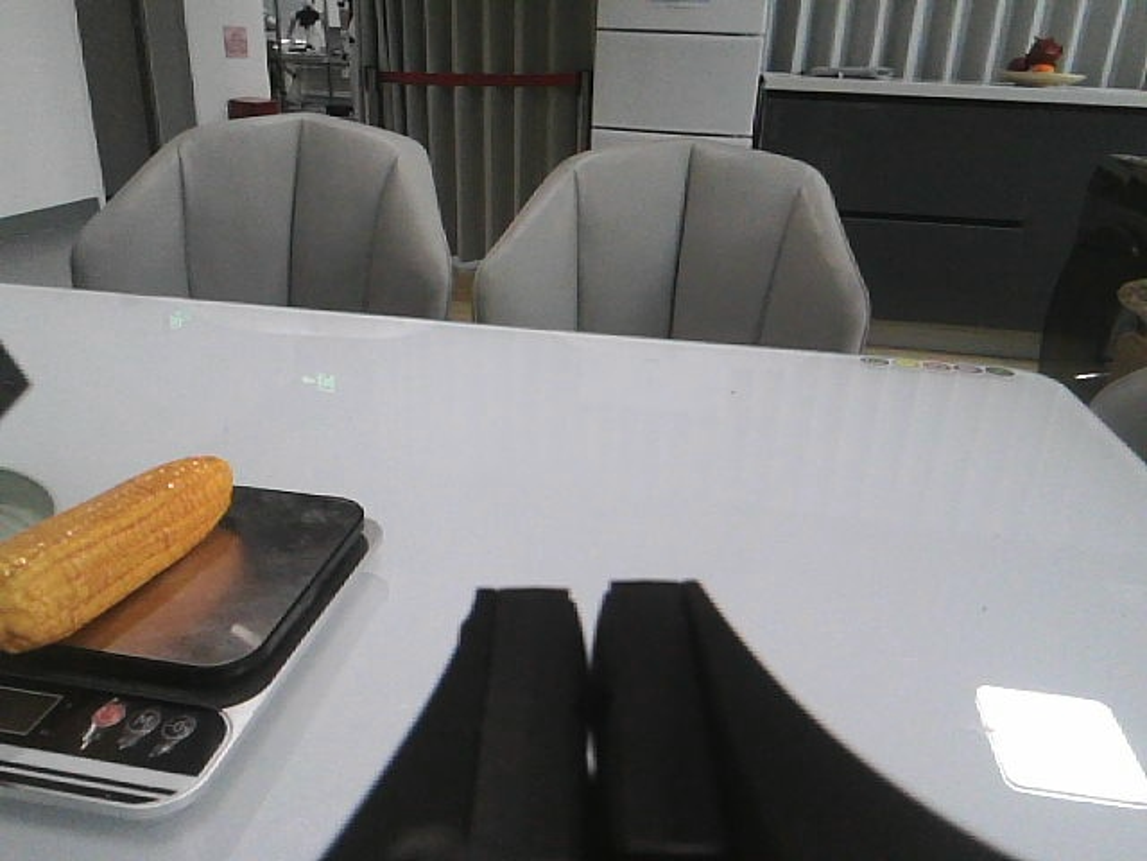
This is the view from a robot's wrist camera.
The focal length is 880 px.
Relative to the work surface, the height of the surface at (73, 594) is 6.1 cm.
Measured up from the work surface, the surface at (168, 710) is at 2.5 cm.
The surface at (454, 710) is 20.5 cm above the work surface.
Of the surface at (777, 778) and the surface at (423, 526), the surface at (777, 778) is higher.
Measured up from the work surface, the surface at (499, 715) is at 20.6 cm.
